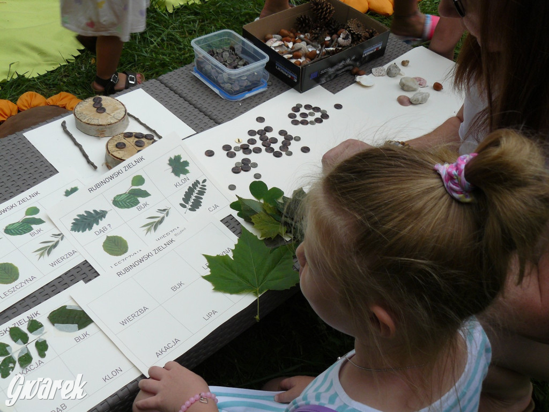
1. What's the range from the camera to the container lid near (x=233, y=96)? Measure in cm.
153.9 cm
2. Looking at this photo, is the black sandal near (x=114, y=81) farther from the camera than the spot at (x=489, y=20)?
Yes
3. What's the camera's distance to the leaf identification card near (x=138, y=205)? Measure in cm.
130.3 cm
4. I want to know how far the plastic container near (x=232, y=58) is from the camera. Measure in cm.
155.9 cm
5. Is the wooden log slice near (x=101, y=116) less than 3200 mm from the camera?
Yes
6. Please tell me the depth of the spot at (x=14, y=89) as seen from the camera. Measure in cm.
194.2 cm
